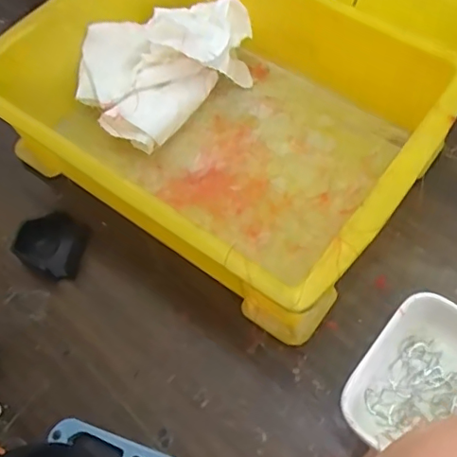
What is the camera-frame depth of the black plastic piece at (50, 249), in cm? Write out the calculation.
Edges: (18, 229), (82, 256)
True size parallel to the image plane ≈ 4.2 cm
Size in pixels = sqrt((82 - 18)^2 + (256 - 229)^2) = 69 px
Focal length ≈ 560 px
Depth = focal length * true size / size in pixels = 560 * 4.2 / 69 = 34.1 cm
